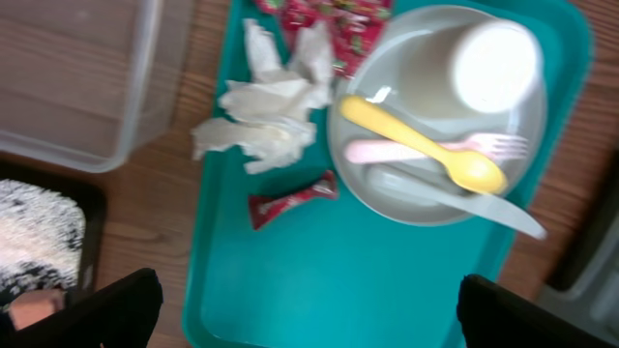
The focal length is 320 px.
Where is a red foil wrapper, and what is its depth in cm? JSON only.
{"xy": [267, 207], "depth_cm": 28.1}
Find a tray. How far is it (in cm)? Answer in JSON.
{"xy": [338, 279], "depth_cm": 32.8}
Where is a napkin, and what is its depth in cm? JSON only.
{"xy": [269, 102], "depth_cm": 23.4}
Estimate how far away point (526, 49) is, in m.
0.189
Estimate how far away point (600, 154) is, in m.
0.304
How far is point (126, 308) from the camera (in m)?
0.078
